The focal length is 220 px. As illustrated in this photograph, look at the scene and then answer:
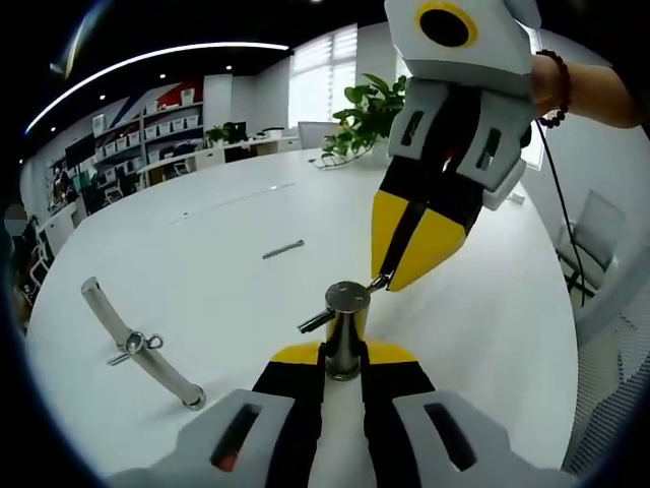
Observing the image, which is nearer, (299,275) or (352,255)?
(299,275)

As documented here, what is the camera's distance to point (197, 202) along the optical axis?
386 mm

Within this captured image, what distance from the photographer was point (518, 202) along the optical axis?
20.56 inches

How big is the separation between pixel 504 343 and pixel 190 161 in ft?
12.83

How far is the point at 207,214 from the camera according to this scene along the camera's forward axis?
331 millimetres

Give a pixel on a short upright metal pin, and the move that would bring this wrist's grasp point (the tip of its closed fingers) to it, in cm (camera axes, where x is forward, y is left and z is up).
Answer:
[345, 318], offset (-2.8, 0.0, 2.8)

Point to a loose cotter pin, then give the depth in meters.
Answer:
[282,249], 0.235 meters

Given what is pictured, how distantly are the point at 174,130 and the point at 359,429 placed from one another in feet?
17.93

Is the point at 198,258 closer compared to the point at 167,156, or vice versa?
the point at 198,258

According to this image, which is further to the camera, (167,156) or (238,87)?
(238,87)

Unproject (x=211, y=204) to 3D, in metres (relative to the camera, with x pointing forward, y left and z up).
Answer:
(0.373, 0.254, 0.086)

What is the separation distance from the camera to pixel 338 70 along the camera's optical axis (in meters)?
2.59

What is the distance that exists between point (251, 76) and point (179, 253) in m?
6.34

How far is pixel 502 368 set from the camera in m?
0.11

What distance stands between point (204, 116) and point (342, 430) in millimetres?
5658

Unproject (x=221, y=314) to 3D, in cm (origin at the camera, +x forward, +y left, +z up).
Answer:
(15.2, 9.5, -5.5)

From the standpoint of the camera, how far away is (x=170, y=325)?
5.16 inches

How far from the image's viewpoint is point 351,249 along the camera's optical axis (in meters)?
0.24

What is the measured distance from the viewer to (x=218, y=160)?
7.762 ft

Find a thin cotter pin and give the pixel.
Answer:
[313, 321]
